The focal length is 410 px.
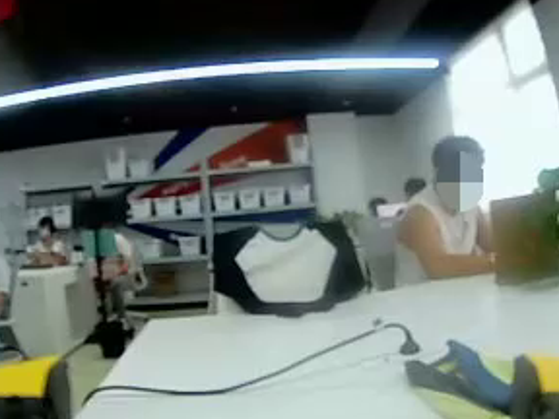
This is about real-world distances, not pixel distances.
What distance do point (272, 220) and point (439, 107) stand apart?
2.553 m

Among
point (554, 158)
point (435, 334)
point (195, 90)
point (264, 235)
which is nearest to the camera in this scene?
point (435, 334)

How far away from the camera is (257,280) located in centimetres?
125.3

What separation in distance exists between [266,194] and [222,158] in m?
0.831

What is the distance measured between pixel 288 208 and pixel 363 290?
13.111 feet

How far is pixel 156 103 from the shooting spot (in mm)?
5037

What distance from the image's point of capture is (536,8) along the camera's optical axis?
8.322 ft

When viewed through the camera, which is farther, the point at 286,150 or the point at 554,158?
the point at 286,150

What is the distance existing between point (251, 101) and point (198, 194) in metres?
1.435

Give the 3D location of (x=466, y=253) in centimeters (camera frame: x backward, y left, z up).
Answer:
(-131.6, -65.7, -16.1)

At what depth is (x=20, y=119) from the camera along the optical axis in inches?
185.47

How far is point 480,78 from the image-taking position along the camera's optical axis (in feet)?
12.019

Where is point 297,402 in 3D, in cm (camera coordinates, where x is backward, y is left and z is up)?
(-52.2, -2.4, -27.0)

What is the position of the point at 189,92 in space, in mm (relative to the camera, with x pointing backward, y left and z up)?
(-4880, 1148, 1468)

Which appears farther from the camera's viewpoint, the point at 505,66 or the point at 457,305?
the point at 505,66

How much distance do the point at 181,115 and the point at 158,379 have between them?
17.037 ft

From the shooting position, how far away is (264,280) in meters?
1.257

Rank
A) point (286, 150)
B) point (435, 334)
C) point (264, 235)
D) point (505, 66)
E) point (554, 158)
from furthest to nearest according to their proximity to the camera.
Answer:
point (286, 150) > point (505, 66) > point (554, 158) > point (264, 235) > point (435, 334)

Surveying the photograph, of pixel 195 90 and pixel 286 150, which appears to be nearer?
pixel 195 90

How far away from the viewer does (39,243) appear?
3938 millimetres

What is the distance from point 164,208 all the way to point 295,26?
297.8 cm

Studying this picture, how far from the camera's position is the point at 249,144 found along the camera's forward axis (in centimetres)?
552.9

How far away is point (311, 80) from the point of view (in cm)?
490.4
